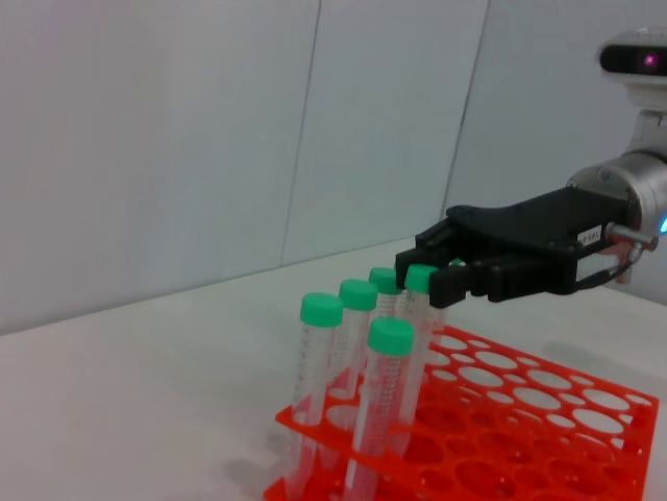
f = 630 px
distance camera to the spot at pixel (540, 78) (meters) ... 0.92
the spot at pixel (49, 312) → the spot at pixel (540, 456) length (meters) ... 0.37
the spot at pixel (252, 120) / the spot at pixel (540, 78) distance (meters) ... 0.50
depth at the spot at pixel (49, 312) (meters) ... 0.50
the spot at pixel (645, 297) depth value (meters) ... 0.88
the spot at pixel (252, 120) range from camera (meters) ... 0.62
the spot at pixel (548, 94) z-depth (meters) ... 0.92
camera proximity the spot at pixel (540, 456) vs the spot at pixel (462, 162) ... spot at pixel (540, 456)
